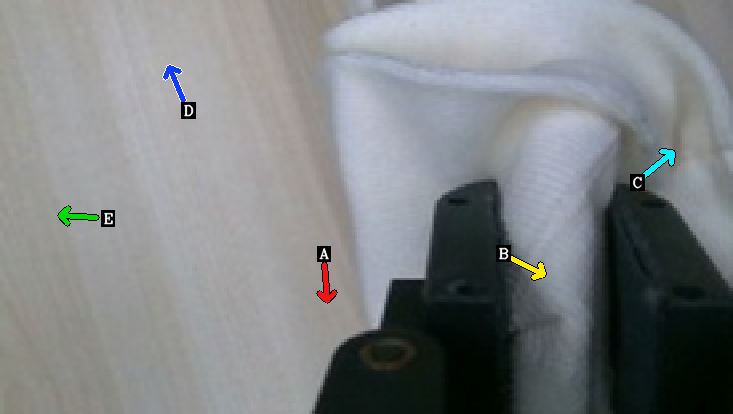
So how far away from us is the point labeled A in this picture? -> Approximately 26.5 centimetres
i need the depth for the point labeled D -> Approximately 28.4 centimetres
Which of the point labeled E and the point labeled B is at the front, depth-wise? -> The point labeled B
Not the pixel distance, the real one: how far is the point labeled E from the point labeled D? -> Approximately 6.8 centimetres
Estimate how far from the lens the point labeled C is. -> Approximately 10.8 centimetres
